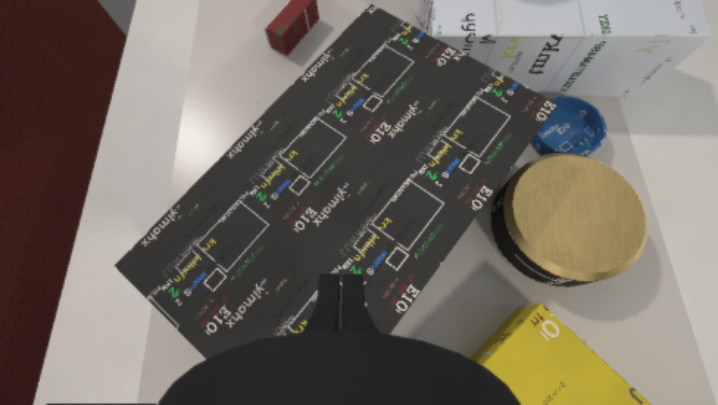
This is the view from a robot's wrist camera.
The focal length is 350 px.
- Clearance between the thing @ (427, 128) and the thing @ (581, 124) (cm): 2.0
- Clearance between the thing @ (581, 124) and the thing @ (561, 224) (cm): 0.8
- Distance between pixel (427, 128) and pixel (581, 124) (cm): 15.4
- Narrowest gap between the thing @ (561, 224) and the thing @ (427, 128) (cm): 0.6
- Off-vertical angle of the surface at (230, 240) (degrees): 90
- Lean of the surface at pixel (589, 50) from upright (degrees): 0
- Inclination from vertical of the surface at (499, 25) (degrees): 90
